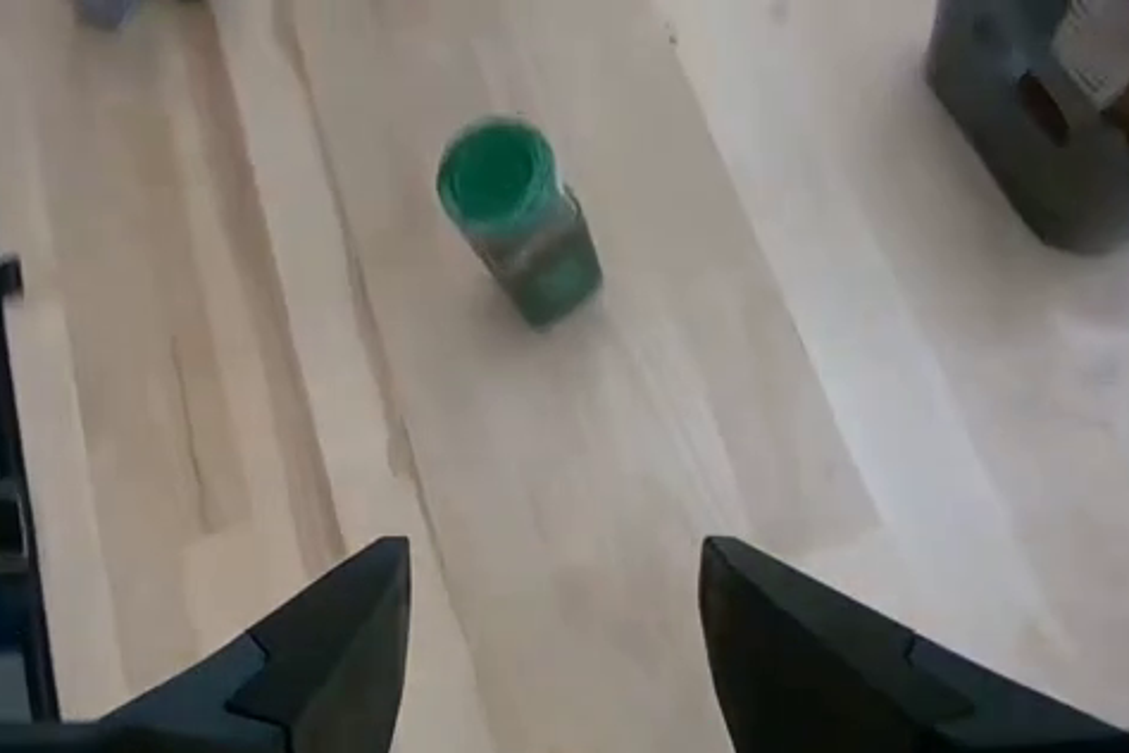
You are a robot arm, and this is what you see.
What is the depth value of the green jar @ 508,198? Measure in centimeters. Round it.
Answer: 28 centimeters
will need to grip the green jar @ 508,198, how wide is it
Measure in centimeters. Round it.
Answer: 4 centimeters
